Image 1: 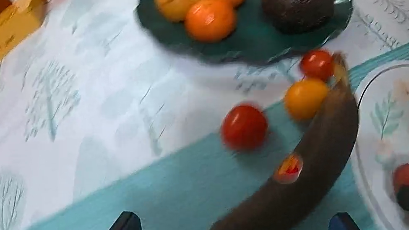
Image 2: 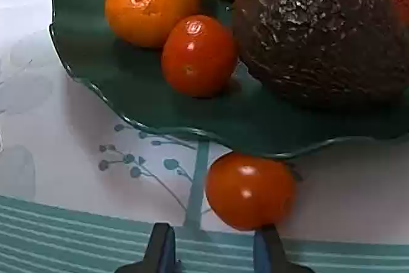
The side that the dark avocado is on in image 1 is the right.
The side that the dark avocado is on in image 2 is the right.
